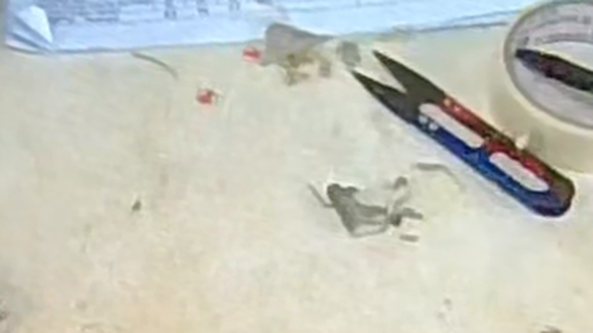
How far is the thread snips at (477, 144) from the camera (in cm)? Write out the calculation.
Edge pixels: (352, 70), (560, 217)
Real span: about 11.5 cm
Span in pixels = sqrt((560 - 352)^2 + (217 - 70)^2) = 255 px
Focal length: about 1140 px
Distance from the camera = focal length * real span / span in pixels = 1140 * 11.5 / 255 = 51.4 cm
